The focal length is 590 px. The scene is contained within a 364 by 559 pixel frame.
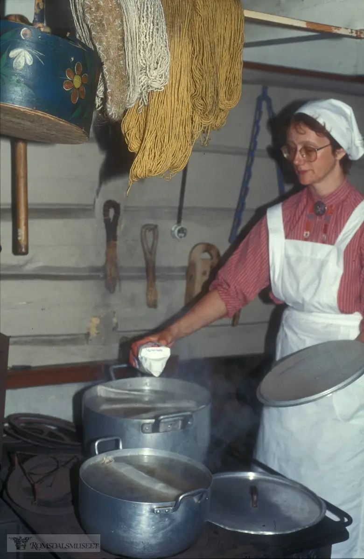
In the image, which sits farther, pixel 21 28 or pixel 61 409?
pixel 61 409

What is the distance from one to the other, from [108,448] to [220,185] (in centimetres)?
136

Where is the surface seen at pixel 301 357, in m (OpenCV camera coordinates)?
(0.35, 0.23, 1.75)

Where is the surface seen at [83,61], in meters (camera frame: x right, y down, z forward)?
(-0.19, -0.41, 1.12)

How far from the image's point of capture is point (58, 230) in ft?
7.52

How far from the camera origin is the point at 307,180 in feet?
6.15

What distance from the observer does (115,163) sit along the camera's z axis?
7.66 ft

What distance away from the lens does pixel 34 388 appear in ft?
7.75

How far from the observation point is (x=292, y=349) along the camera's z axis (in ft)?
6.59

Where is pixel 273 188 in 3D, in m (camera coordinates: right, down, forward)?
(0.42, -0.42, 2.70)

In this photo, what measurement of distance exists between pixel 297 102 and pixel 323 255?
1.00 m

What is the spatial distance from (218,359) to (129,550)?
149cm

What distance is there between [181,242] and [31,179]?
69 centimetres

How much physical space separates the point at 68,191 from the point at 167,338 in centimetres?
74

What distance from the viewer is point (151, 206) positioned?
2.45 meters

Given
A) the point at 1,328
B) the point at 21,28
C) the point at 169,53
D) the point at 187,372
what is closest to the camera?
the point at 21,28

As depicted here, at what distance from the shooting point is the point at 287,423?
1923mm

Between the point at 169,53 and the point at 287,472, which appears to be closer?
the point at 169,53

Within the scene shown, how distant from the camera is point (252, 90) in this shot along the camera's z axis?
2520 millimetres

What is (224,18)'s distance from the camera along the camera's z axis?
4.70 feet

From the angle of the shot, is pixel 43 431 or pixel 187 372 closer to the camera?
pixel 43 431

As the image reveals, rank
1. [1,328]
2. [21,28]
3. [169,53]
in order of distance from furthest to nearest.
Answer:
[1,328]
[169,53]
[21,28]

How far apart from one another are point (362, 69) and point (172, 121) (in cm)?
146
